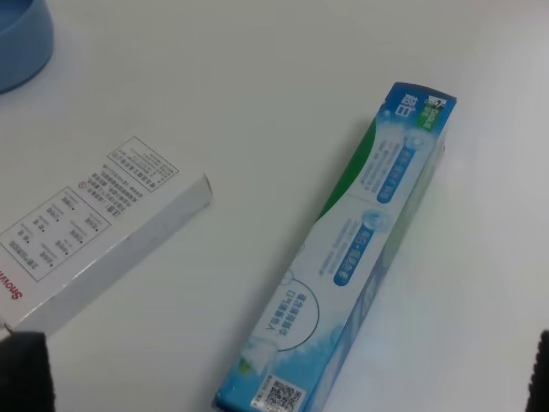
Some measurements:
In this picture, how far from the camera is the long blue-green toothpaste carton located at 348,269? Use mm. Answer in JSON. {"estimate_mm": 275}
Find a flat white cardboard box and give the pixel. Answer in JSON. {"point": [86, 241]}
